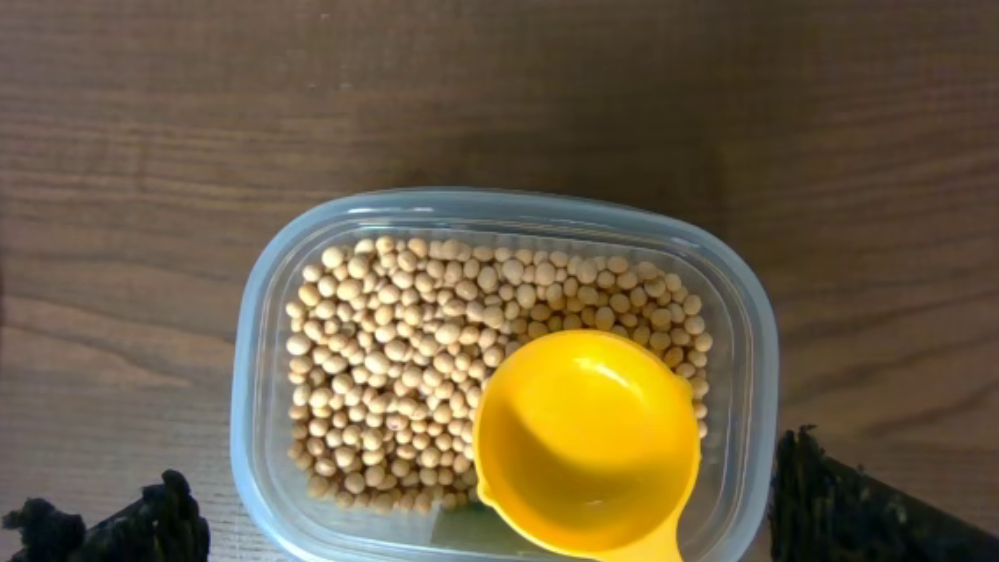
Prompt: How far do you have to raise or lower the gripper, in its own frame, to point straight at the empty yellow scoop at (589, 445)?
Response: down 1.5 inches

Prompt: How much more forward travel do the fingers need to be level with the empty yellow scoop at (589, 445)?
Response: 2.8 inches

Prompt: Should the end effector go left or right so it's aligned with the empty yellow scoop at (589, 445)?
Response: right

